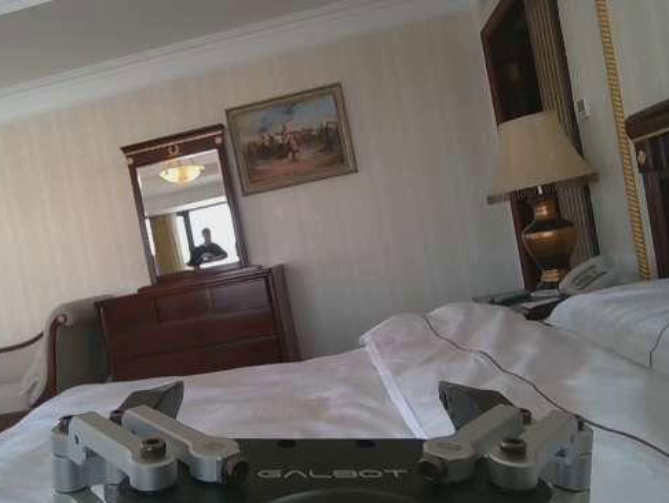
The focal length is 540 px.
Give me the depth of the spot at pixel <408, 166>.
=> The spot at pixel <408, 166> sits about 362.2 centimetres away.
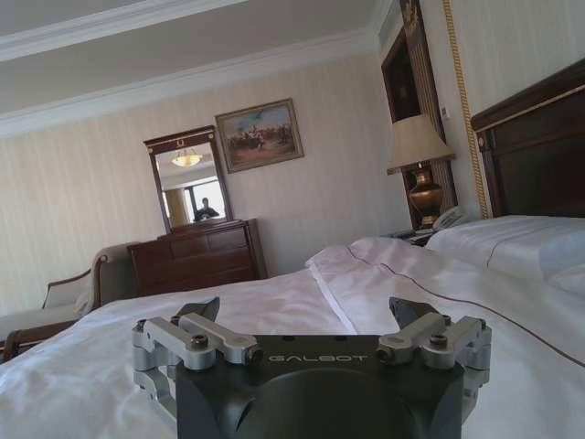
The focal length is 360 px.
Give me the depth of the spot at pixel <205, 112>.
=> The spot at pixel <205, 112> sits about 364.4 centimetres away.
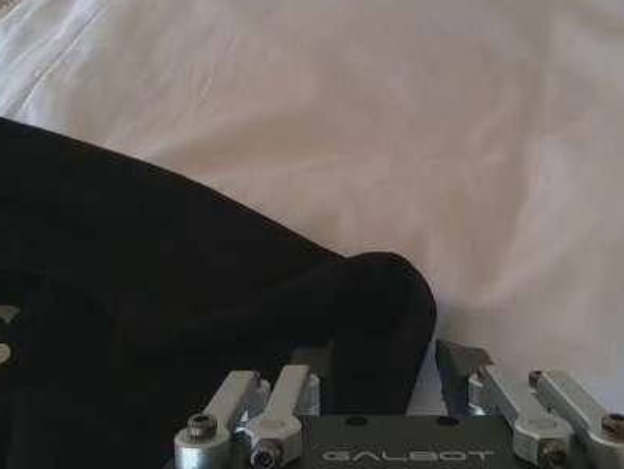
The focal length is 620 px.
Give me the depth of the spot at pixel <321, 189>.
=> The spot at pixel <321, 189> sits about 30.8 centimetres away.
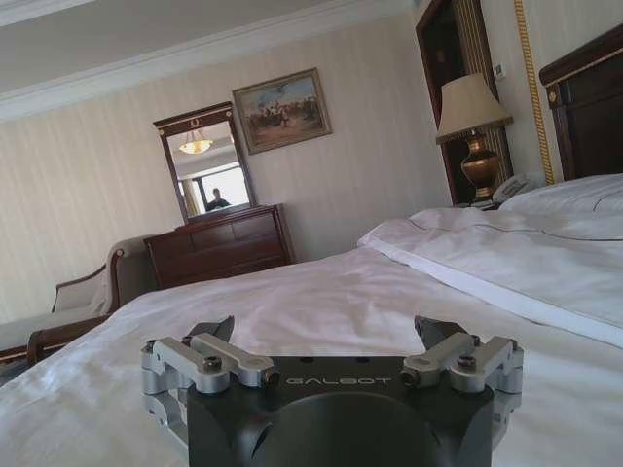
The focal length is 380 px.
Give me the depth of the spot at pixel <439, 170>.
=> The spot at pixel <439, 170> sits about 349.4 centimetres away.
